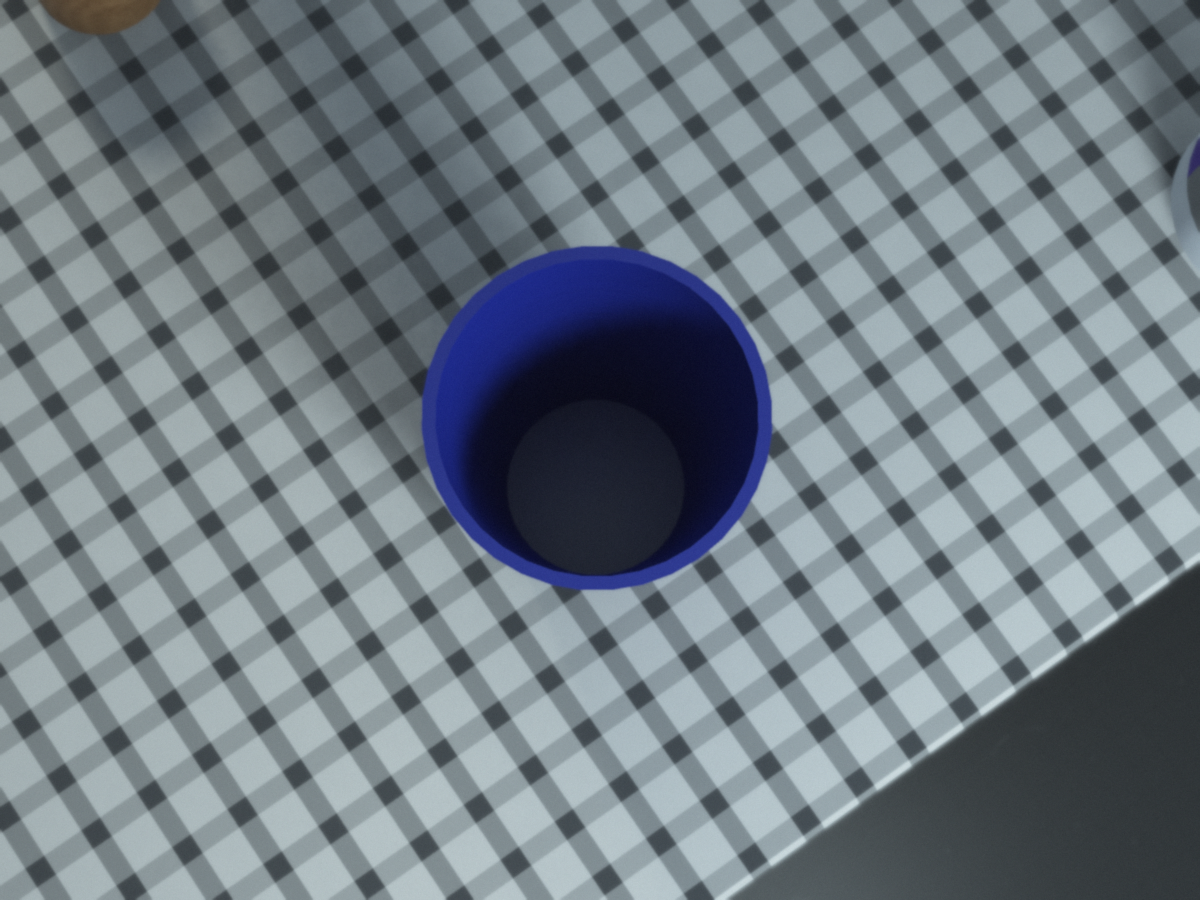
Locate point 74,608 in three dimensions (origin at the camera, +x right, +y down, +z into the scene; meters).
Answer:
(-0.138, 0.042, 0.518)

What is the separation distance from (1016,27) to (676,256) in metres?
0.115

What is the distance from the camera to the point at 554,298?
447mm

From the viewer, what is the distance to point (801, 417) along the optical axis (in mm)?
527

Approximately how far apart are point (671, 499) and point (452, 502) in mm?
113

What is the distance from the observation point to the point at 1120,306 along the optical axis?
0.533 m

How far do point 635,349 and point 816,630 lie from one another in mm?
94

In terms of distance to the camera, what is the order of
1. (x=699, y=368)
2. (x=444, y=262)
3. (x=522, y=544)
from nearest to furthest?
(x=699, y=368)
(x=522, y=544)
(x=444, y=262)

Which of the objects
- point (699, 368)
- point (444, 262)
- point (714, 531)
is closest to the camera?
point (714, 531)

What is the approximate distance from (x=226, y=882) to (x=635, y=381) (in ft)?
0.543

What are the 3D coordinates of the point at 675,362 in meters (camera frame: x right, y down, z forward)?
(0.018, -0.021, 0.473)

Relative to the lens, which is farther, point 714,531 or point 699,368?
point 699,368

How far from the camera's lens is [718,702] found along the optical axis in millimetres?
514

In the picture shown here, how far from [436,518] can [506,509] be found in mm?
23

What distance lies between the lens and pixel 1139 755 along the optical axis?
1.390 meters

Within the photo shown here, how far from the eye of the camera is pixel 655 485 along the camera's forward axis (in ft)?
1.706

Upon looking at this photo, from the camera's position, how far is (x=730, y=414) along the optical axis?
17.78 inches

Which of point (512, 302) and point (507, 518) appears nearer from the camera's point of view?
point (512, 302)

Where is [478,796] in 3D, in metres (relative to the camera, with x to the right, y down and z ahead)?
(-0.031, 0.089, 0.510)

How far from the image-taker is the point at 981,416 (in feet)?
1.731

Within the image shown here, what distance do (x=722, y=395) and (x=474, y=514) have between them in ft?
0.217

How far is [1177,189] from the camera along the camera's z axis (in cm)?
53.2

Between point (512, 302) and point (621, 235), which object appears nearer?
point (512, 302)
